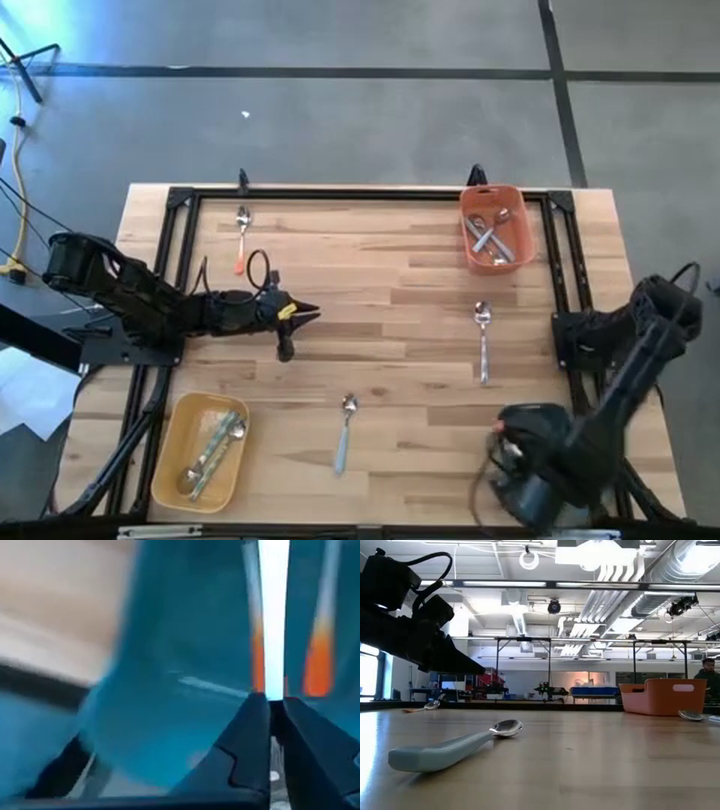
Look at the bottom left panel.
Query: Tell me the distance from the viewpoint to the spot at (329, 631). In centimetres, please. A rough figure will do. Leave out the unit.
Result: 22
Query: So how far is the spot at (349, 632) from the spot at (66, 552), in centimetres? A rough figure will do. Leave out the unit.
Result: 16
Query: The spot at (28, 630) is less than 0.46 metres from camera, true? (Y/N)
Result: Y
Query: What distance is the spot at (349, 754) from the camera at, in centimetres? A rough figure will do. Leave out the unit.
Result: 7
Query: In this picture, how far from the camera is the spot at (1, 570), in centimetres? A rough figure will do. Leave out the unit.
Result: 23
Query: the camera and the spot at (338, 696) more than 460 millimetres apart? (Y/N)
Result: N
